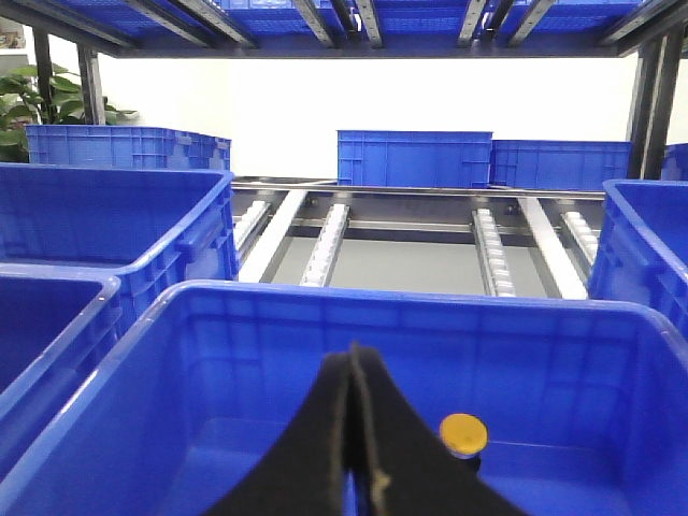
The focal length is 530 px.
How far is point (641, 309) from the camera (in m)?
0.446
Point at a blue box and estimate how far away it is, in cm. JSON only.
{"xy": [524, 163], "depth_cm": 176.5}
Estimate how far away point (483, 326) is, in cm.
46.8
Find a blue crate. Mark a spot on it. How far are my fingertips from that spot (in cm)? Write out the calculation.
Where the fingertips would meet: at (354, 391), depth ≈ 11.7 cm
Blue crate: at (376, 158), depth ≈ 147.8 cm
Ahead = object depth - fingertip depth = 147.8 - 11.7 = 136.1 cm
Right of the fingertips ≈ 9.8 cm
Down from the fingertips ≈ -27.6 cm
Distance = sqrt(ahead^2 + right^2 + down^2) = sqrt(136.1^2 + 9.8^2 + (-27.6)^2) = 139.2 cm
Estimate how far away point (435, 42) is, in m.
1.932
